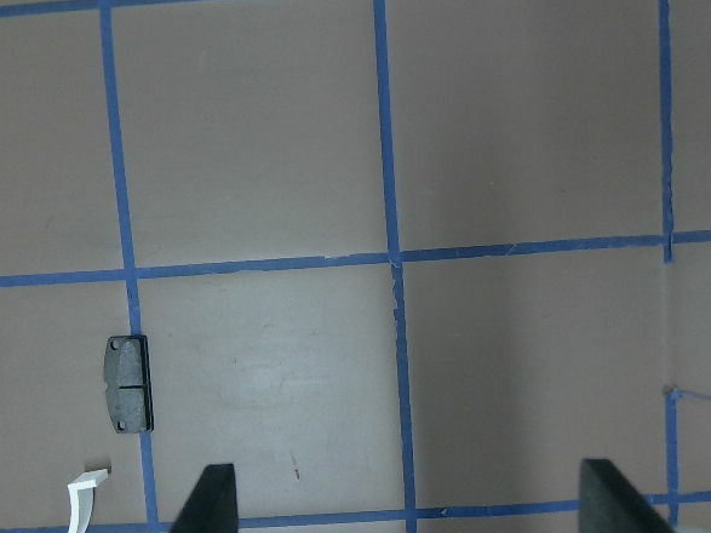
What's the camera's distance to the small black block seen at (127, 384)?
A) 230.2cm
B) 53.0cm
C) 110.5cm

B

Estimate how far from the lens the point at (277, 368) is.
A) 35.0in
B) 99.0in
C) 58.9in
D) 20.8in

D

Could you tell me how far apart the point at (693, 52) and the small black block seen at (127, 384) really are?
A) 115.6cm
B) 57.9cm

B

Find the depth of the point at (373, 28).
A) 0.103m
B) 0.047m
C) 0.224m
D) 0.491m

D

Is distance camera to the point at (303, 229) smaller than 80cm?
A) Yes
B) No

A

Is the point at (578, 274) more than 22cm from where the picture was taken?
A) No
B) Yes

B

